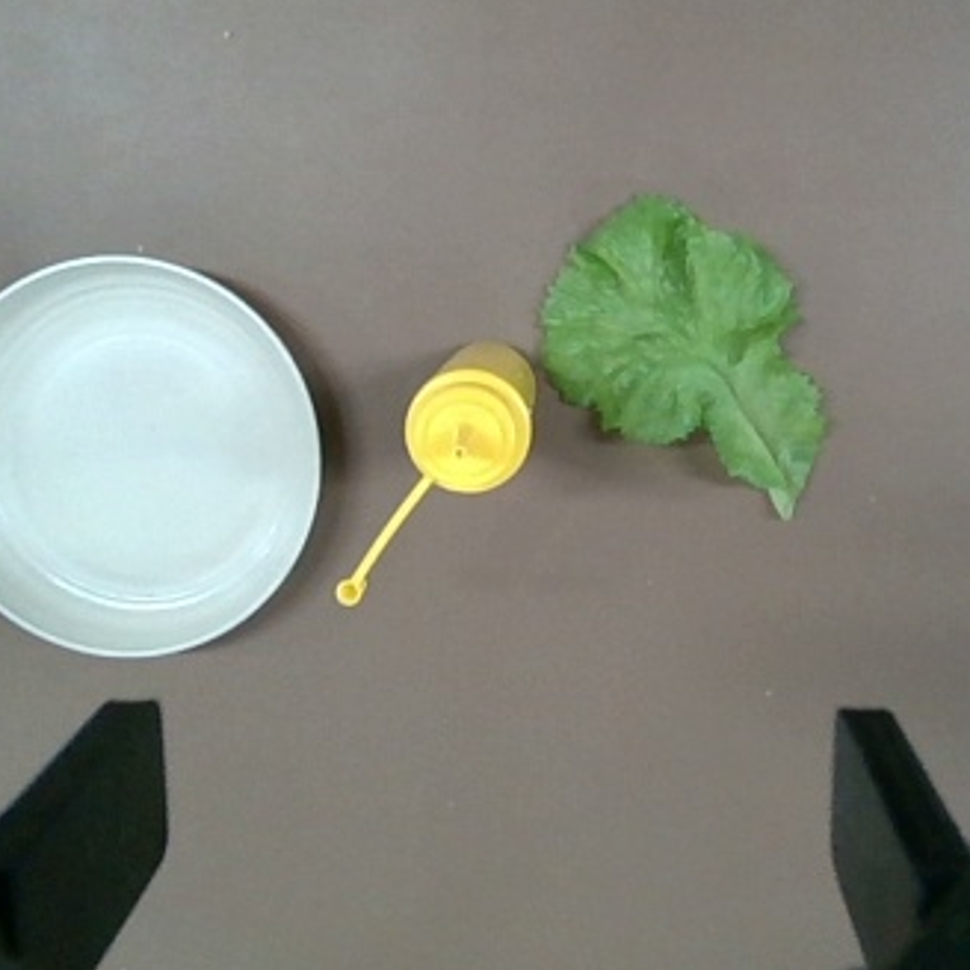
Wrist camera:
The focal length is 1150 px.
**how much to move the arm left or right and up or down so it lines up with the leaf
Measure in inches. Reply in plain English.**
Slide 2.3 inches right and 0.7 inches up.

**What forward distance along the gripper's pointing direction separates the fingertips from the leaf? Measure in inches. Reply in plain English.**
About 15.7 inches.

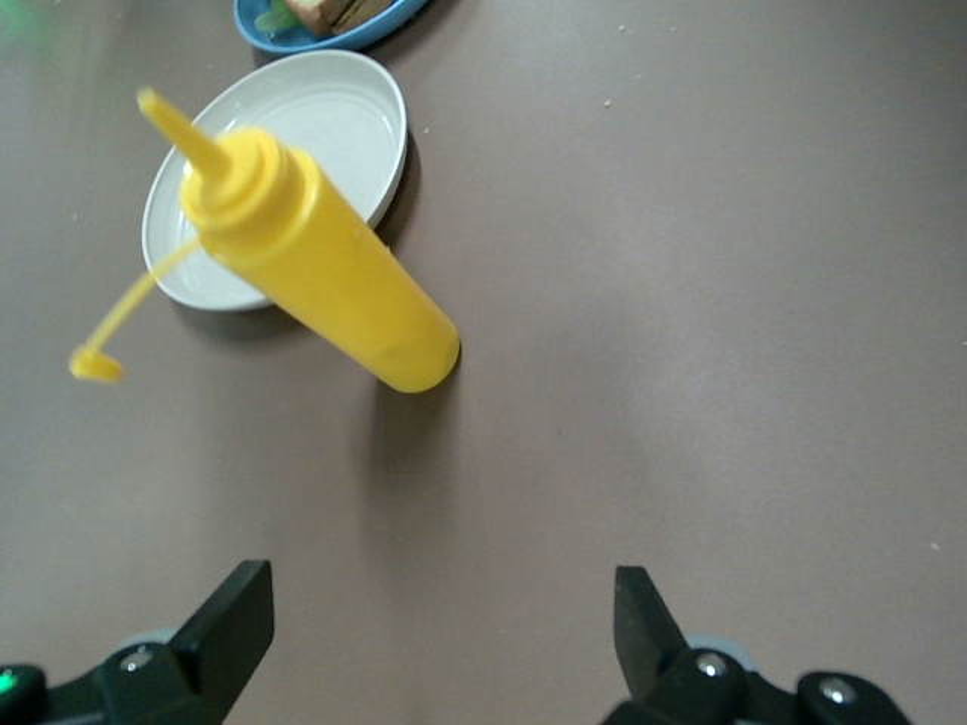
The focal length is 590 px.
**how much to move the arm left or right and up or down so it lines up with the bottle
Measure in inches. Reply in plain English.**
Slide 2.2 inches left and 4.0 inches up.

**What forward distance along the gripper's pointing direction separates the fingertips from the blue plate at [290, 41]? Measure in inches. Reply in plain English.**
About 11.9 inches.

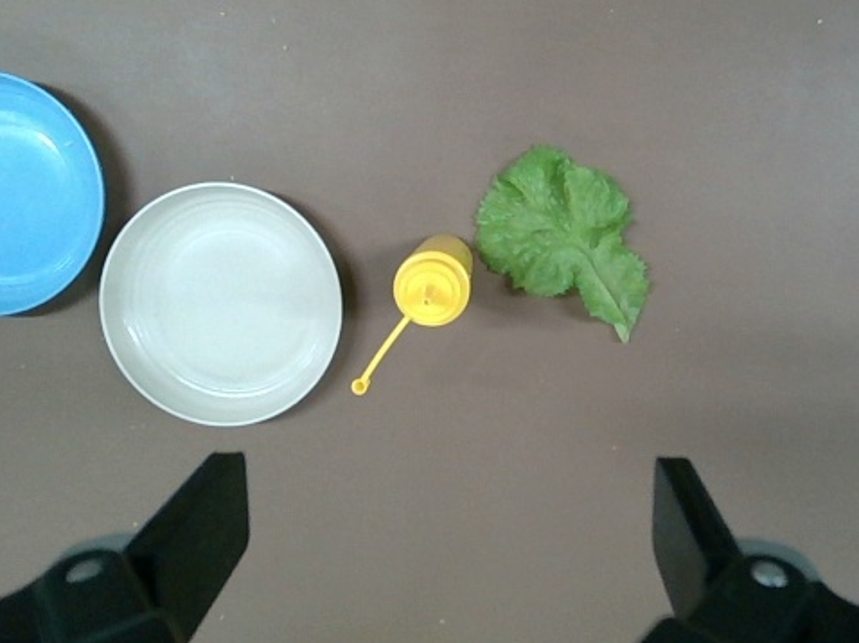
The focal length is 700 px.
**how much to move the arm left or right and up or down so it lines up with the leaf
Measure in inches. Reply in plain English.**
Slide 2.2 inches right and 0.6 inches up.

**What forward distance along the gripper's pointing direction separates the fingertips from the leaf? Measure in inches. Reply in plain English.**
About 15.7 inches.

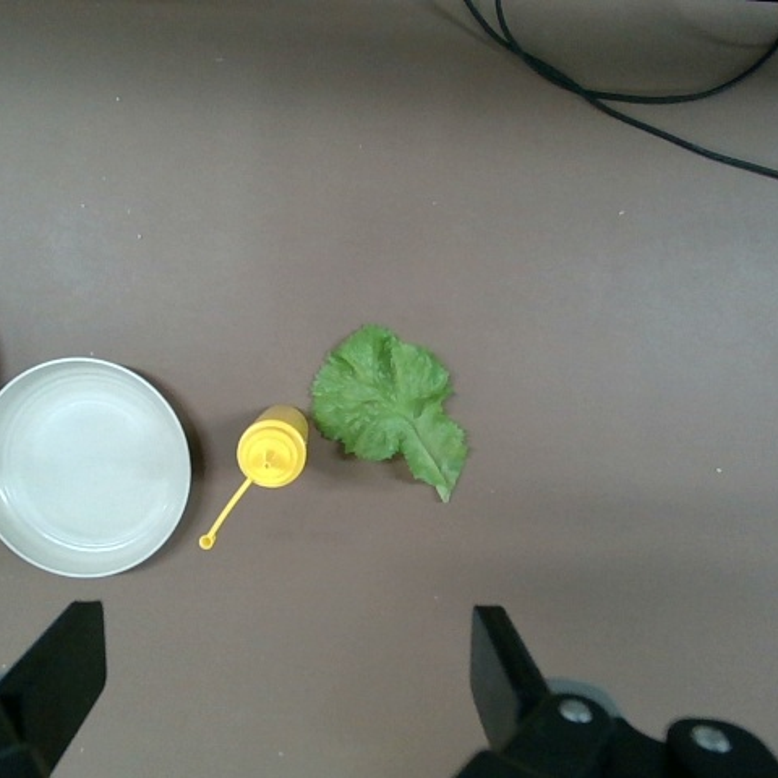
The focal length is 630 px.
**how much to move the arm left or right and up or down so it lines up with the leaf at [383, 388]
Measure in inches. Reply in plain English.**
Slide 2.3 inches right and 0.7 inches up.

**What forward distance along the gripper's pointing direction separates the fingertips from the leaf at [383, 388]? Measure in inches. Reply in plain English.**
About 15.7 inches.

